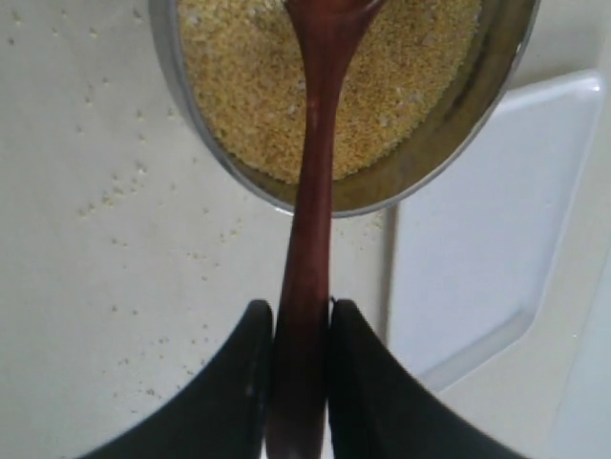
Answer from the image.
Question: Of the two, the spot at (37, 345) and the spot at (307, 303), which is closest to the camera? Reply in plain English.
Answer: It's the spot at (307, 303).

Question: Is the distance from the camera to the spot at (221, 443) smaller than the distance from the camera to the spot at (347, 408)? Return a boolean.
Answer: True

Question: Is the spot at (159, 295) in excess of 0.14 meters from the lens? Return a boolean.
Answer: True

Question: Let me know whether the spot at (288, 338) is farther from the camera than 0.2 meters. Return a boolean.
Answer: False

